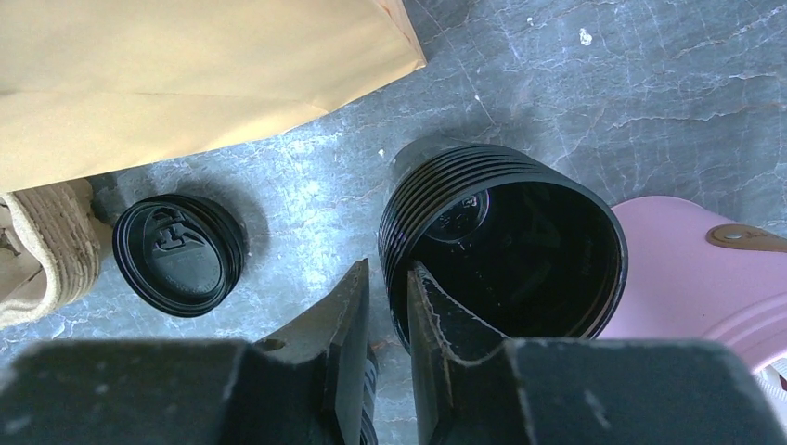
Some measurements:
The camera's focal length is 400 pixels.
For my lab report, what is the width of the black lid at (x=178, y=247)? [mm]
around 97mm
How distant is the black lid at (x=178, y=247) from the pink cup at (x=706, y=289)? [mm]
around 315mm
